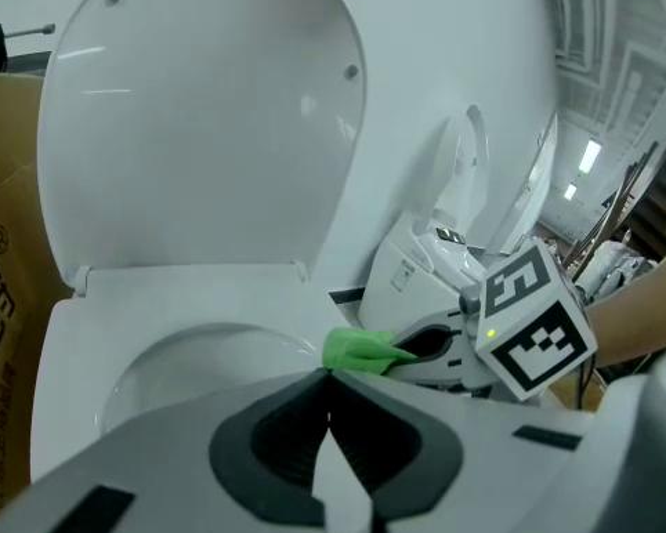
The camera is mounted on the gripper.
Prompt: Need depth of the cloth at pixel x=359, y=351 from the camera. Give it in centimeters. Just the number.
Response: 20.1

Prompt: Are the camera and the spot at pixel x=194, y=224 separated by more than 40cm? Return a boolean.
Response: False

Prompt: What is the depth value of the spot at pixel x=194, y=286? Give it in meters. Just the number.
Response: 0.213

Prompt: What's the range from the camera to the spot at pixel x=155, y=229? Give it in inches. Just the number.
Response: 7.2

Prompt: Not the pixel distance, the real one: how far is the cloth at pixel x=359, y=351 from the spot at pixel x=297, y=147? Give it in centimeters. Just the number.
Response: 24.0

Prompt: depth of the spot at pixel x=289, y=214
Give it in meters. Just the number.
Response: 0.270

